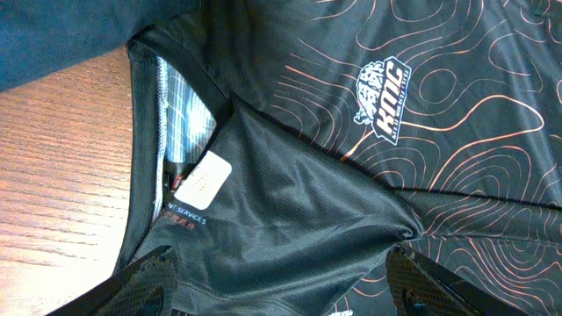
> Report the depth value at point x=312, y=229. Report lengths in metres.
0.228
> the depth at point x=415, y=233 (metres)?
0.261
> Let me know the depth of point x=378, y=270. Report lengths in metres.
0.257
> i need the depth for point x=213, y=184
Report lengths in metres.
0.200
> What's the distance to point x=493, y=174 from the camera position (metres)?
0.299
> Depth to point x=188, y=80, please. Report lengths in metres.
0.193
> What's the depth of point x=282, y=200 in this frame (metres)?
0.218
